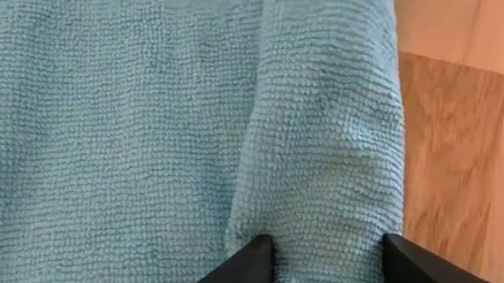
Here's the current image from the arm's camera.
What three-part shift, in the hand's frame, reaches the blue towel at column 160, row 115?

The move is 5.2 centimetres to the left, 3.7 centimetres up and 2.4 centimetres forward.

